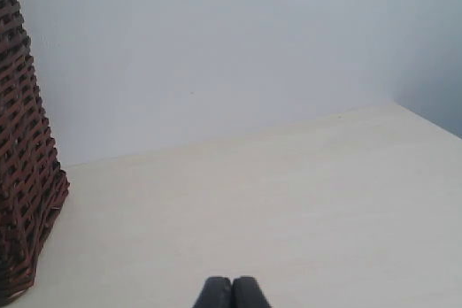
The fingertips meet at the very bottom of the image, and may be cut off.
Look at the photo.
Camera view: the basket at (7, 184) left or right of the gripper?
left
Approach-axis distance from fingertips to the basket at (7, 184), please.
257 mm
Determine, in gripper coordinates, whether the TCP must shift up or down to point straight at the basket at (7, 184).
down
